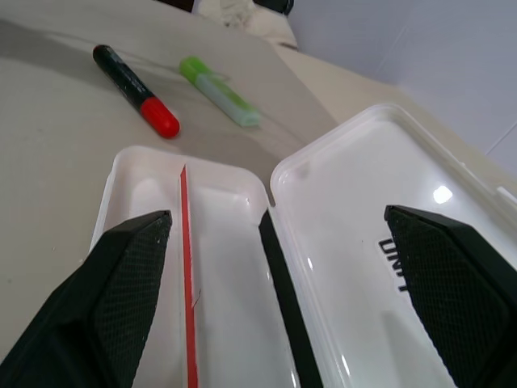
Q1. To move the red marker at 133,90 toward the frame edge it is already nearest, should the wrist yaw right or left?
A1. Right

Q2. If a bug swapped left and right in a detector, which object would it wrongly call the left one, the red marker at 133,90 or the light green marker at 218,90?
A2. The light green marker

